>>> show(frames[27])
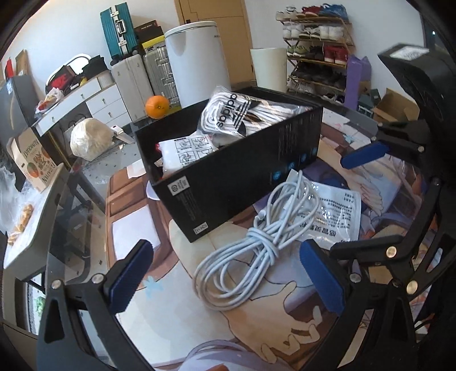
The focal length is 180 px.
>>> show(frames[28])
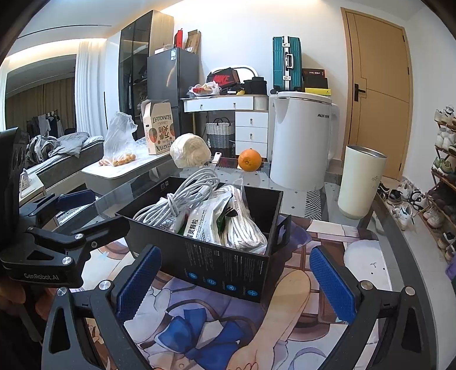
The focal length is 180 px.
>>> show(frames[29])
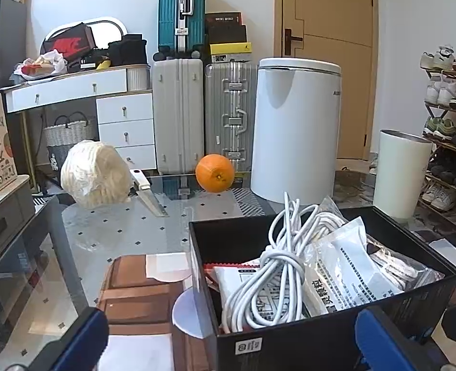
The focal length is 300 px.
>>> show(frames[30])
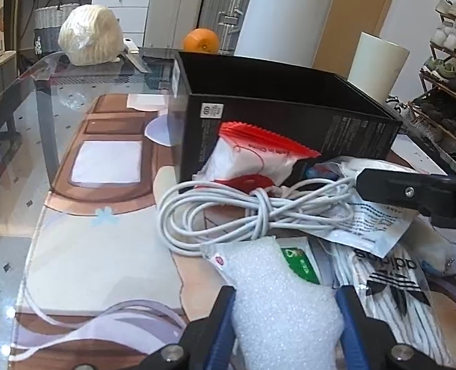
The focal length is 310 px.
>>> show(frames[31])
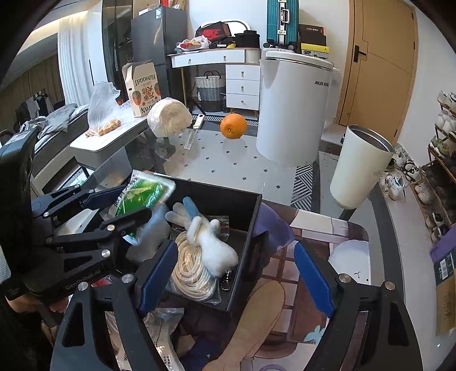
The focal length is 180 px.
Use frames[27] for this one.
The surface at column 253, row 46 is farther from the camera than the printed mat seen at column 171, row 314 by one thousand seven hundred forty-one millimetres.
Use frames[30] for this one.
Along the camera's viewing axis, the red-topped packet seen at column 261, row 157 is one hundred seventy-five millimetres out.
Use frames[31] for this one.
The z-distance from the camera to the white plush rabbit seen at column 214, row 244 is one hundred seventy-four millimetres.
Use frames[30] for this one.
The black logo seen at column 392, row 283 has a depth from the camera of one hundred forty-five millimetres.
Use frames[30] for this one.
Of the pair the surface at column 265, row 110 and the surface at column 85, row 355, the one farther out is the surface at column 265, row 110.
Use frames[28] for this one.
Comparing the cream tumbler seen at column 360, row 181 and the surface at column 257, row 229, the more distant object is the cream tumbler seen at column 360, row 181.
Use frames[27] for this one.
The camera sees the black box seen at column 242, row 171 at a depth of one hundred thirty-six millimetres.
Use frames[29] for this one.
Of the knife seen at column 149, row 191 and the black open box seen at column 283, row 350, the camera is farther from the knife.
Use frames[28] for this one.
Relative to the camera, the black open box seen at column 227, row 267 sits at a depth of one hundred forty-two millimetres.
